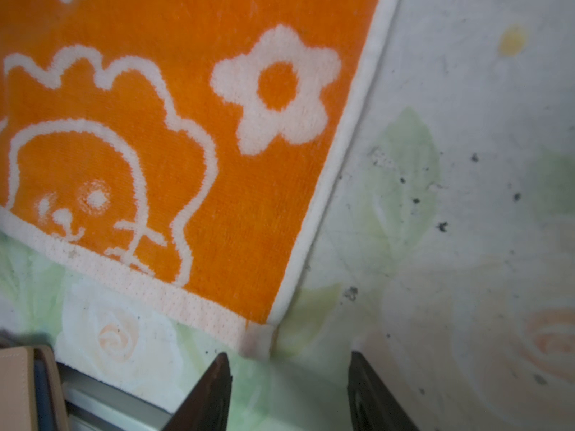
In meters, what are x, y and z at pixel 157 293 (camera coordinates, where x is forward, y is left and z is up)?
(0.122, 0.066, -0.038)

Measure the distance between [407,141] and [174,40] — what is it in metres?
0.11

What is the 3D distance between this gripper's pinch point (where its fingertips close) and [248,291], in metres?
0.03

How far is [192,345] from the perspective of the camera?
118mm

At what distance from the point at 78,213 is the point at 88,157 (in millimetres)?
29

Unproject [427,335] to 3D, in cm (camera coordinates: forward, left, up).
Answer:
(8.8, -5.3, -4.2)

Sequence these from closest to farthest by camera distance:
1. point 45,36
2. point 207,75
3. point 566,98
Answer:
point 566,98, point 207,75, point 45,36

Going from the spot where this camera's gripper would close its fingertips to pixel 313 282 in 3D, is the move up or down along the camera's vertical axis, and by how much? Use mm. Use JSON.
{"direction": "up", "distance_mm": 28}

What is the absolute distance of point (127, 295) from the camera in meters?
0.13

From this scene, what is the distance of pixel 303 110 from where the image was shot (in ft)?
0.33

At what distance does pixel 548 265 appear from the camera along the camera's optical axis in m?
0.08

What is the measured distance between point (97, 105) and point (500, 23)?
0.17 meters

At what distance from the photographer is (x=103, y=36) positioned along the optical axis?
12.6 centimetres

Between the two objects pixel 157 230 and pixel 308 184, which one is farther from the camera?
pixel 157 230

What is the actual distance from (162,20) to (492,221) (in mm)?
157

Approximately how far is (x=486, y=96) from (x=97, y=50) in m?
0.17

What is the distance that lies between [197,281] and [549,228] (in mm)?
136

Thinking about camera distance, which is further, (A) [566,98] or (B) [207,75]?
(B) [207,75]

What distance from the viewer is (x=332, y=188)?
0.10 meters

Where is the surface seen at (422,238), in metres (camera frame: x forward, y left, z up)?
(0.088, -0.050, -0.008)

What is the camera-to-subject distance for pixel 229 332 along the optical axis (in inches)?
4.31

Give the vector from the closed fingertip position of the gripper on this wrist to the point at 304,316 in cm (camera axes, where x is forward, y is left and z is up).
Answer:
(1.0, -0.8, 1.4)

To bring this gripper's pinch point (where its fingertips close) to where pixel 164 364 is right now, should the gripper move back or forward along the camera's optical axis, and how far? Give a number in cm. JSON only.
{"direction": "forward", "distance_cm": 3.2}

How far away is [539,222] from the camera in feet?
0.26

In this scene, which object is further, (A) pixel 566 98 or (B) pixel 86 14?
(B) pixel 86 14

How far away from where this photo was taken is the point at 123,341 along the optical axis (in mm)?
131

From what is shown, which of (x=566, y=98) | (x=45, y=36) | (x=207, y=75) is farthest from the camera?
(x=45, y=36)
